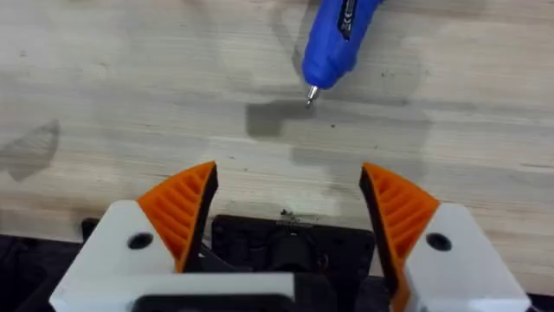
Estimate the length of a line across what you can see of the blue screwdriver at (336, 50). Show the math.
Actual size ≈ 4.5 cm
Endpoints: (309, 39), (356, 58)
Apparent size = √((356 − 309)² + (58 − 39)²) = 51 px
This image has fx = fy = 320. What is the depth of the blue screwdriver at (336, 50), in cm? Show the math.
Distance = focal length × actual size / apparent size = 320 × 4.5 / 51 = 28.2 cm
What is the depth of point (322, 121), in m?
0.344
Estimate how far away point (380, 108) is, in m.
0.335
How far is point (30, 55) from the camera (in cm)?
33.3
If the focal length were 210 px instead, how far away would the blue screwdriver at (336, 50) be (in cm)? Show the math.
Distance = focal length × actual size / apparent size = 210 × 4.5 / 51 = 18.5 cm
